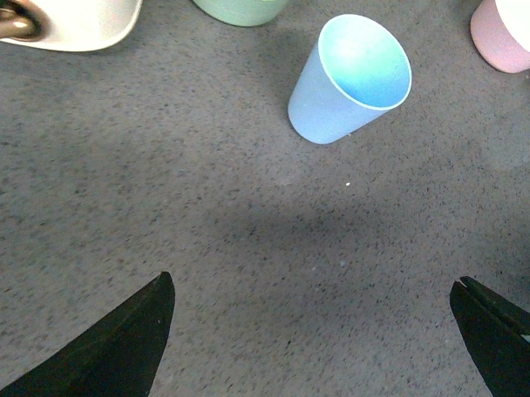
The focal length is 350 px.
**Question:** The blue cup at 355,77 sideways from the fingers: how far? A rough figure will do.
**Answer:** 0.06 meters right

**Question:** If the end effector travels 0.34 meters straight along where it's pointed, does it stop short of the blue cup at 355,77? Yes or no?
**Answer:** no

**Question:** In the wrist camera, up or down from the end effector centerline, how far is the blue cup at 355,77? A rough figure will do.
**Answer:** 0.02 meters up

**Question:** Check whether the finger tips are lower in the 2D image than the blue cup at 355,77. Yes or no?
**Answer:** yes

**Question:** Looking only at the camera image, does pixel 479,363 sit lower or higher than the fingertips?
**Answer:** lower

